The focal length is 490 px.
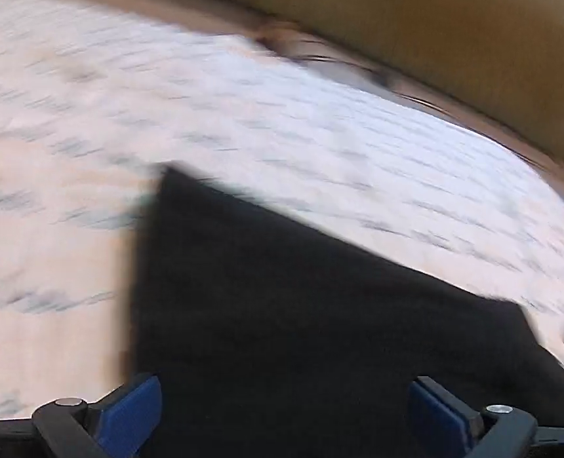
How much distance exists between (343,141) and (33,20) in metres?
0.37

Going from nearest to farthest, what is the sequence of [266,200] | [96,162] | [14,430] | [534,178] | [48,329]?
1. [14,430]
2. [48,329]
3. [96,162]
4. [266,200]
5. [534,178]

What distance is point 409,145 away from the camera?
2.108ft

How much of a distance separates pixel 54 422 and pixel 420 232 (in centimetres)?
36.6

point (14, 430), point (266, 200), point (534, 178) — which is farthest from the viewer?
point (534, 178)

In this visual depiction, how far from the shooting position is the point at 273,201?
1.124ft

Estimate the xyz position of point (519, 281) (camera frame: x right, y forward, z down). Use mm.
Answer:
(226, 427, 47)

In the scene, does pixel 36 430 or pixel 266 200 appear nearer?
pixel 36 430

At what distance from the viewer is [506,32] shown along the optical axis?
157.5 cm

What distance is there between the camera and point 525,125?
6.062 ft

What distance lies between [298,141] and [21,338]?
34.1cm

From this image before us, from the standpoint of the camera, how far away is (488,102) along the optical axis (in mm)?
1741

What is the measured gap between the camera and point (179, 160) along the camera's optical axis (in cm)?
33.3

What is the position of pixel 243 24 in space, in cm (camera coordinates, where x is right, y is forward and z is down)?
(-11.8, 141.3, -62.9)

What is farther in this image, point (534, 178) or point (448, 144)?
point (534, 178)

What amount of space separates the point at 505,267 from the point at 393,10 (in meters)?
1.27

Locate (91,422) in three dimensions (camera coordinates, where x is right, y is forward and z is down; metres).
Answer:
(-0.042, 0.095, 0.041)

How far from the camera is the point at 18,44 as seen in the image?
0.39 metres

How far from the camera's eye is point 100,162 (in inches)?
11.41

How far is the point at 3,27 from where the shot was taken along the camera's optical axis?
0.41 metres

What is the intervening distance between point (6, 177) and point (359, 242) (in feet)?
0.77
